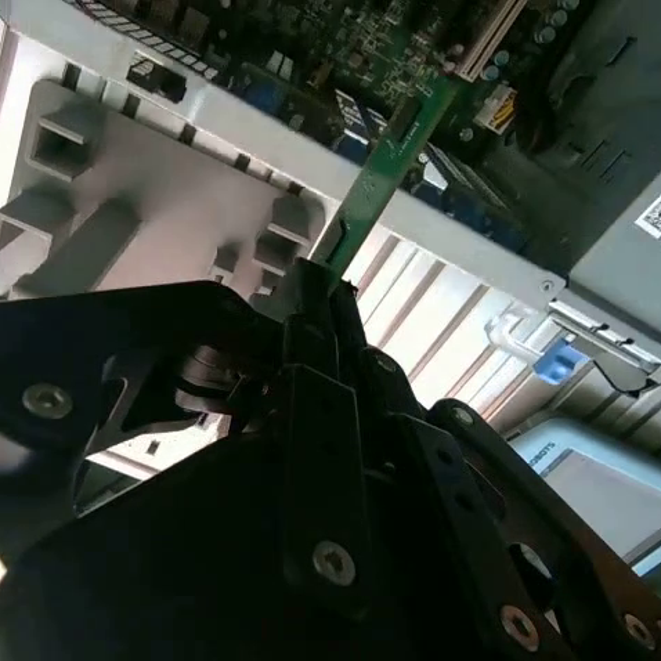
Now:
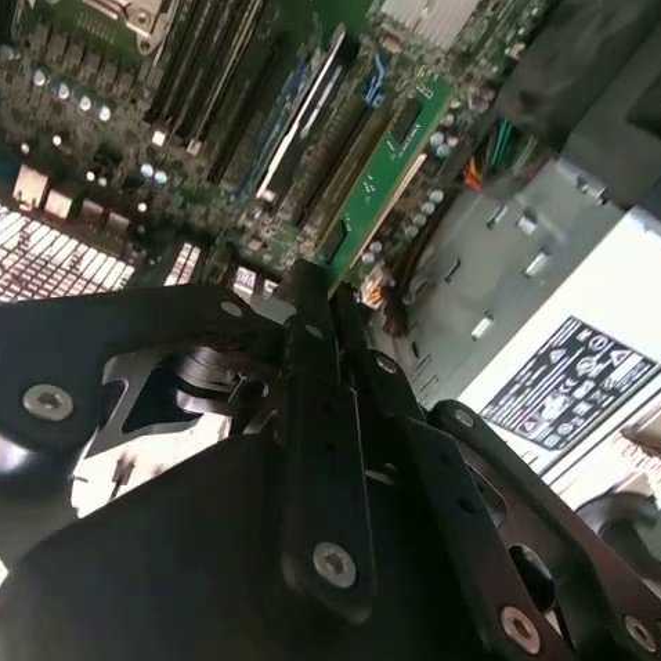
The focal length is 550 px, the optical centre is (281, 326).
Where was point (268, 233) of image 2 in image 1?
[372, 44]
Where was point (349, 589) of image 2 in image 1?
on the gripper
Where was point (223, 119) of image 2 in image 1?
out of view
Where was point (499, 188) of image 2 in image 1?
out of view
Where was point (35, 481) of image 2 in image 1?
on the gripper
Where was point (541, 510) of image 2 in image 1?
on the gripper
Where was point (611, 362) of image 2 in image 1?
out of view
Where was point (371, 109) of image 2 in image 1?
out of view
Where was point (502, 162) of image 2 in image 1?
out of view
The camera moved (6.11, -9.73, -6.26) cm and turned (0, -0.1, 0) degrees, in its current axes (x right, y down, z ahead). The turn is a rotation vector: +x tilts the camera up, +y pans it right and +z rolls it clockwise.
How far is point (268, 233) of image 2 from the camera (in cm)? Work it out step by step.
Same point in image 1: (372, 44)
Lens distortion: small
With the camera's turn undone = (372, 44) rotated by (0, 0.1, 0) degrees = (373, 44)
Disparity in y = 44 − 233 = -189 px
Pixels from centre = 44 − 326 = -282 px
Depth = (focal length × move down − pixels from centre × move ahead) ÷ disparity = (550 × (-9.73) − (-282) × (-6.26)) ÷ (-189) = (-5351.5 − 1765.32) ÷ (-189) = -7116.82 ÷ (-189) = 37.7 cm
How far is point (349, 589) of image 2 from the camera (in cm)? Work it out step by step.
Same point in image 1: it moves with the camera, so can't triangulate
Depth ≈ 6.4 cm
